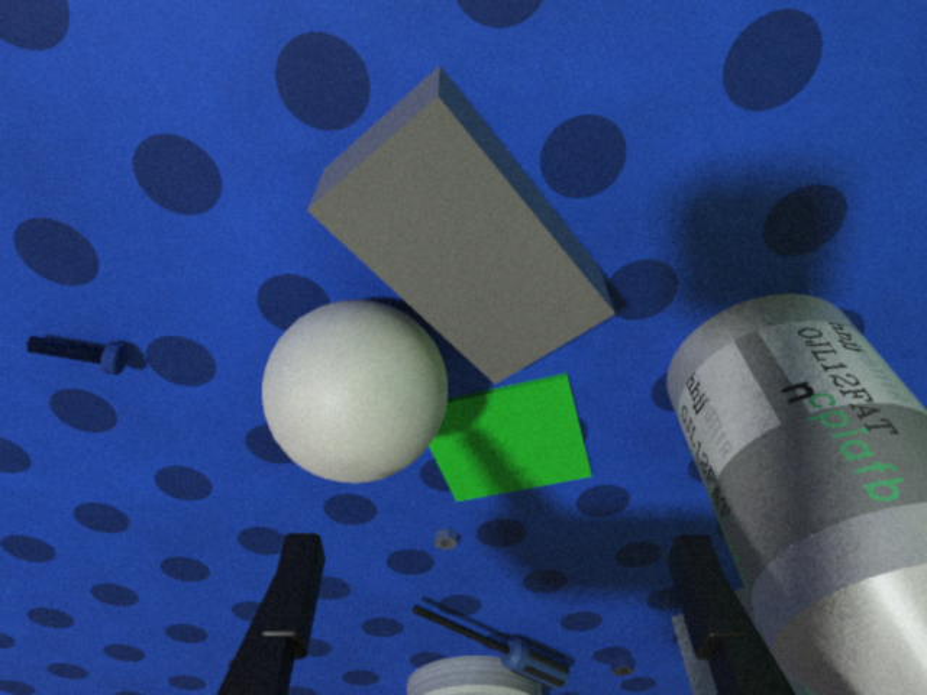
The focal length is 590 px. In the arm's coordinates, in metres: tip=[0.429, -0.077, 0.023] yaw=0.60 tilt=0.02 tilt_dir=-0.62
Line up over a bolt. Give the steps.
Bolt: pixel (87, 352)
Where the gripper would land: (486, 368)
Offset right in the picture ≈ -0.135 m
Offset up in the picture ≈ -0.010 m (measured parallel to the ground, though from here the point appears above the landing spot)
Picture right, in the arm's axes = (cos(yaw), sin(yaw)) = (cos(0.60), sin(0.60)) = (0.825, 0.565)
Picture up, in the arm's axes = (-sin(yaw), cos(yaw)) = (-0.565, 0.825)
Move = offset right × picture right + offset up × picture up = -0.135 × (0.825, 0.565) + (-0.010) × (-0.565, 0.825) = (-0.106, -0.085) m
New position = tip + move = (0.429, -0.077) + (-0.106, -0.085) = (0.323, -0.162) m
Distance to move = √((-0.106)² + (-0.085)²) = 0.136 m
Already lined up (within 0.02 m)? 0.136 ≥ 0.02, so no
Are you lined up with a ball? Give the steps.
Ball: pixel (355, 391)
Where the gripper would land: (486, 368)
Offset right in the picture ≈ -0.037 m
Offset up in the picture ≈ 0.012 m (measured parallel to the ground, though from here the point appears below the landing spot)
Picture right, in the arm's axes = (cos(yaw), sin(yaw)) = (cos(0.60), sin(0.60)) = (0.825, 0.565)
Picture up, in the arm's axes = (-sin(yaw), cos(yaw)) = (-0.565, 0.825)
Move = offset right × picture right + offset up × picture up = -0.037 × (0.825, 0.565) + 0.012 × (-0.565, 0.825) = (-0.037, -0.011) m
New position = tip + move = (0.429, -0.077) + (-0.037, -0.011) = (0.392, -0.088) m
Distance to move = √((-0.037)² + (-0.011)²) = 0.039 m
Lined up (within 0.02 m)? 0.039 ≥ 0.02, so no
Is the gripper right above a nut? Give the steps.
Nut: pixel (445, 539)
Where the gripper would land: (486, 368)
Offset right in the picture ≈ -0.013 m
Offset up in the picture ≈ -0.127 m
Picture right, in the arm's axes = (cos(yaw), sin(yaw)) = (cos(0.60), sin(0.60)) = (0.825, 0.565)
Picture up, in the arm's axes = (-sin(yaw), cos(yaw)) = (-0.565, 0.825)
Move = offset right × picture right + offset up × picture up = -0.013 × (0.825, 0.565) + (-0.127) × (-0.565, 0.825) = (0.061, -0.112) m
New position = tip + move = (0.429, -0.077) + (0.061, -0.112) = (0.490, -0.189) m
Distance to move = √(0.061² + (-0.112)²) = 0.128 m
Lined up (within 0.02 m)? 0.128 ≥ 0.02, so no
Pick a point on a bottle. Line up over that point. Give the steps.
Bottle: pixel (814, 488)
Where the gripper would land: (486, 368)
Offset right in the picture ≈ 0.080 m
Offset up in the picture ≈ 0.002 m
Picture right, in the arm's axes = (cos(yaw), sin(yaw)) = (cos(0.60), sin(0.60)) = (0.825, 0.565)
Picture up, in the arm's axes = (-sin(yaw), cos(yaw)) = (-0.565, 0.825)
Move = offset right × picture right + offset up × picture up = 0.080 × (0.825, 0.565) + 0.002 × (-0.565, 0.825) = (0.065, 0.047) m
New position = tip + move = (0.429, -0.077) + (0.065, 0.047) = (0.494, -0.030) m
Distance to move = √(0.065² + 0.047²) = 0.080 m
Already lined up (within 0.02 m)? 0.080 ≥ 0.02, so no
